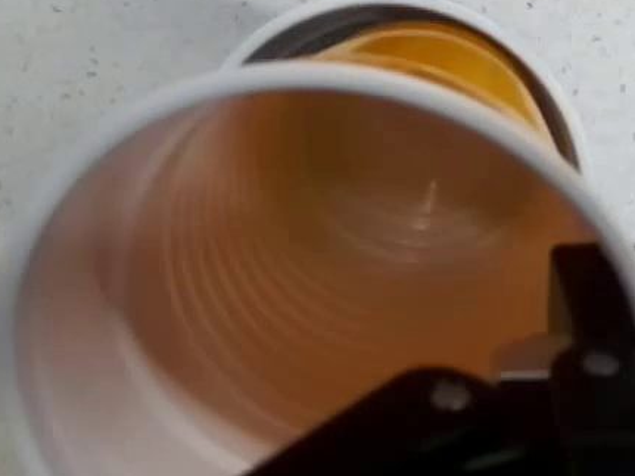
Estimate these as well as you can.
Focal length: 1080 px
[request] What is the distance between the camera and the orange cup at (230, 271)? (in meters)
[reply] 0.205
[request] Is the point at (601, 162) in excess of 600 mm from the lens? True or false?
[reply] false
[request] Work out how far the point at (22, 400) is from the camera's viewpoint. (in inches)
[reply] 6.4
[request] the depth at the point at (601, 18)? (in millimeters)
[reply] 349
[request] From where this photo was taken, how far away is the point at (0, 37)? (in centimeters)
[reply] 36.7
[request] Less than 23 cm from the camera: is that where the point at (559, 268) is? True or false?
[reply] true
